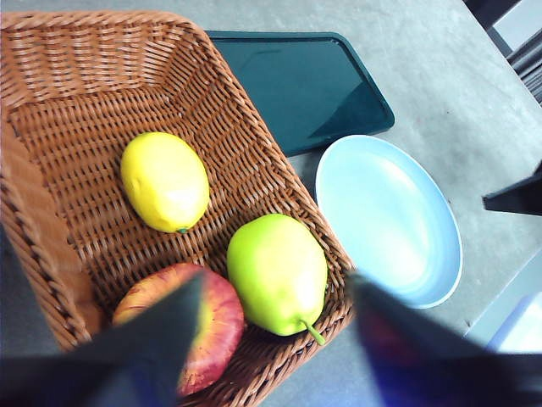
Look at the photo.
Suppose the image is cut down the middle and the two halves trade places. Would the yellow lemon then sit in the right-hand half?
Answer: Yes.
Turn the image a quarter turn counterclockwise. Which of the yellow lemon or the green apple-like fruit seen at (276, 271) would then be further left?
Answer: The yellow lemon.
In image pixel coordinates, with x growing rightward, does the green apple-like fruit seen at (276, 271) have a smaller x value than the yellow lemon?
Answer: No.
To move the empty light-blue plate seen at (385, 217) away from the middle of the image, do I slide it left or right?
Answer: Right.
